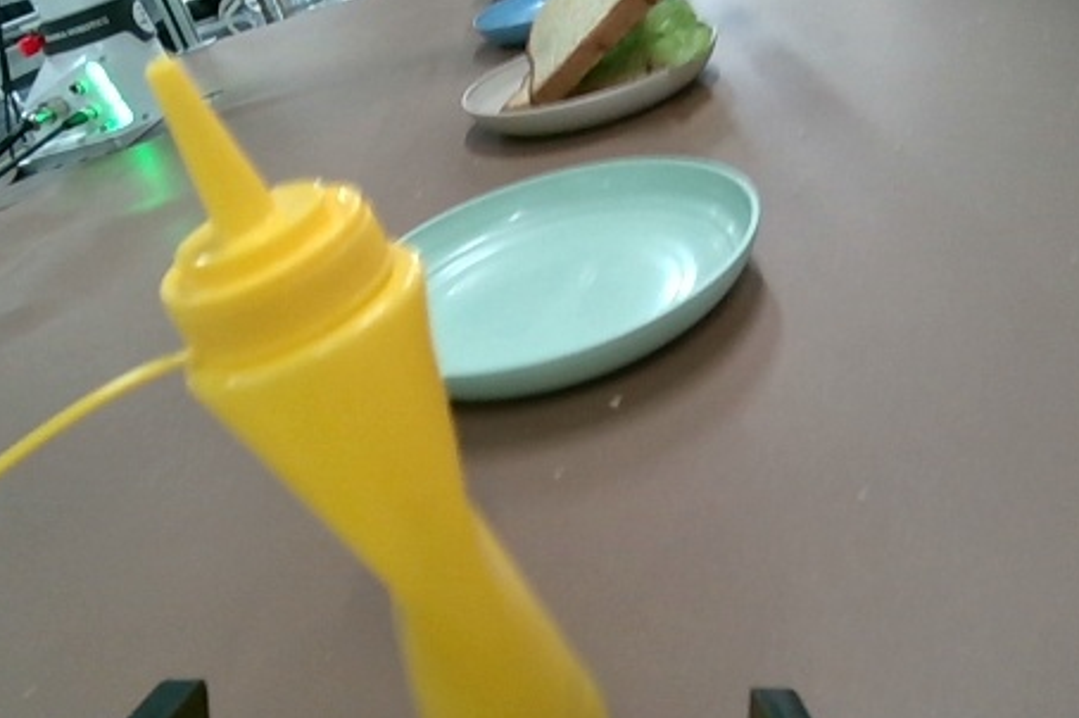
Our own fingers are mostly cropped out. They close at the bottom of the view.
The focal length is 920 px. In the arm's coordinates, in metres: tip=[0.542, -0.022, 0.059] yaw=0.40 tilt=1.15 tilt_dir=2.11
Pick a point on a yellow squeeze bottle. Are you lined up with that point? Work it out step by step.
Yellow squeeze bottle: pixel (376, 483)
Where the gripper would land if lowered straight down: (487, 705)
Gap right in the image ≈ 0.005 m (as if seen from straight overhead; perspective puts the point's pixel left of the landing spot)
Gap up in the image ≈ -0.010 m (as if seen from straight overhead; perspective puts the point's pixel above the landing spot)
Image right, in the arm's axes = (cos(yaw), sin(yaw)) = (cos(0.40), sin(0.40)) = (0.921, 0.389)
Image up, in the arm's axes = (-sin(yaw), cos(yaw)) = (-0.389, 0.921)
Move = gap right * image right + gap up * image up = 0.005 * (0.921, 0.389) + (-0.010) * (-0.389, 0.921) = (0.008, -0.007) m
Goal = tip + move = (0.542, -0.022) + (0.008, -0.007) = (0.550, -0.029) m
Distance to move = sqrt(0.008^2 + (-0.007)^2) = 0.011 m
Lined up (within 0.02 m)? 0.011 < 0.02, so yes
